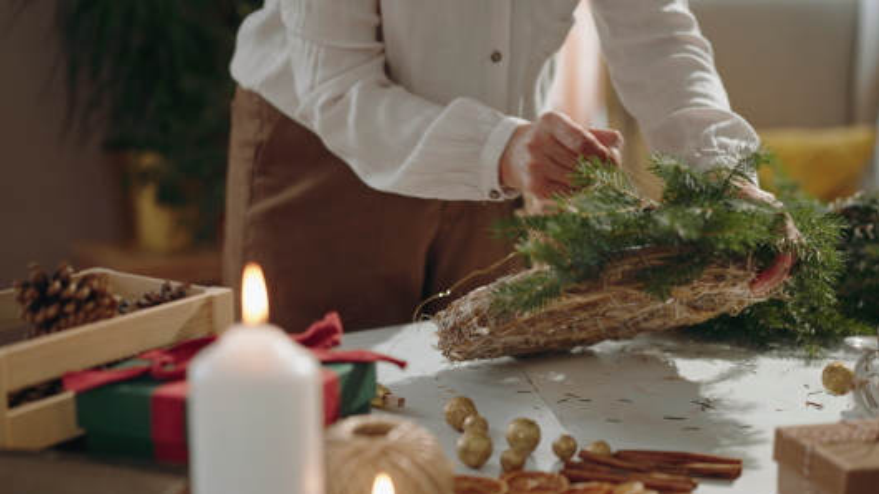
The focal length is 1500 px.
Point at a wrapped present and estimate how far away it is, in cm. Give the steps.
Location: (163, 393)
Opposite edges: (77, 413), (398, 360)
Size in the image = √((398 − 77)² + (413 − 360)²) = 325 px
Physical size ≈ 23.7 cm
Distance from the camera = focal length × physical size / size in the image = 1500 × 23.7 / 325 = 109.4 cm
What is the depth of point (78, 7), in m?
2.97
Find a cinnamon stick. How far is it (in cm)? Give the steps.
Location: (665, 466)
Opposite edges: (581, 458), (742, 471)
Size in the image = √((742 − 581)² + (471 − 458)²) = 162 px
Physical size ≈ 12.9 cm
Distance from the camera = focal length × physical size / size in the image = 1500 × 12.9 / 162 = 119.4 cm
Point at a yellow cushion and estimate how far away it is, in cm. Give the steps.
Location: (820, 158)
Opposite edges: (772, 153), (869, 159)
Size in the image = √((869 − 772)² + (159 − 153)²) = 97 px
Physical size ≈ 19.7 cm
Distance from the camera = focal length × physical size / size in the image = 1500 × 19.7 / 97 = 304.6 cm
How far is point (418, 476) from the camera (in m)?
1.04
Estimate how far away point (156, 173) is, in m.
3.08
